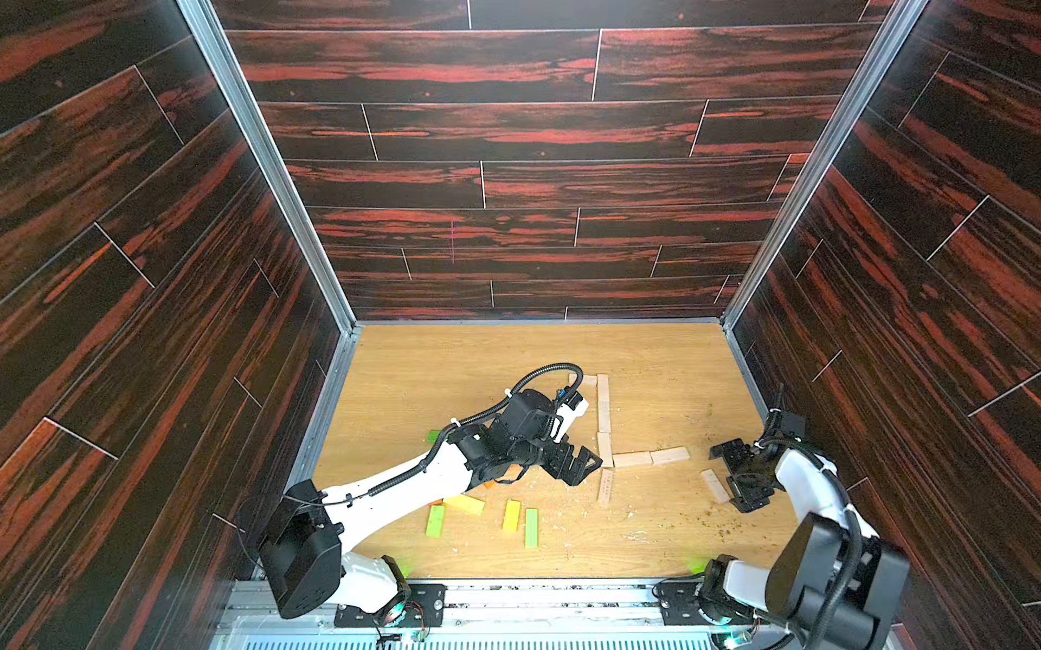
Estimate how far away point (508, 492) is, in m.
0.884
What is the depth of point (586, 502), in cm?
87.5
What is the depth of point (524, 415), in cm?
57.2
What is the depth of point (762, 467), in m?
0.686
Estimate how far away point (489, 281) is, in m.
1.123
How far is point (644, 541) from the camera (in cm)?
82.4
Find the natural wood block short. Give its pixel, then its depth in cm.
(623, 459), 91.0 cm
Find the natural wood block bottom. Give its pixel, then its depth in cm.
(605, 487), 88.3 cm
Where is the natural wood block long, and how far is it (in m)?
(603, 380), 1.066 m
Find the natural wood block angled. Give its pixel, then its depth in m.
(670, 454), 0.957 m
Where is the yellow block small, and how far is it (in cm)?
(511, 524), 83.7 cm
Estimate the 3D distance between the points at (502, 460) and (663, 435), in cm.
55.8
